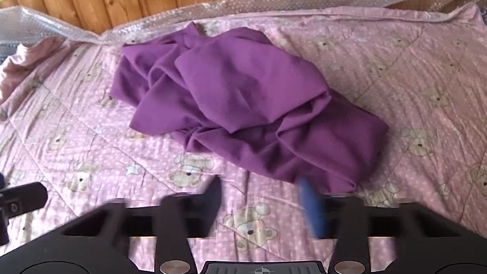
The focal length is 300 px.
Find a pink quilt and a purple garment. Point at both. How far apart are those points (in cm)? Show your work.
Pink quilt: pixel (478, 146), depth ≈ 39.6 cm
Purple garment: pixel (231, 95), depth ≈ 41.4 cm
Difference in the image plane ≈ 40.0 cm
Depth difference = 41.4 - 39.6 = 1.8 cm
Distance = √(difference in the image plane² + depth difference²) = √(40.0² + 1.8²) = 40.0 cm
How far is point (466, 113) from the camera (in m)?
0.449
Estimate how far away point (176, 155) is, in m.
0.419
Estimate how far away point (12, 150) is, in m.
0.442
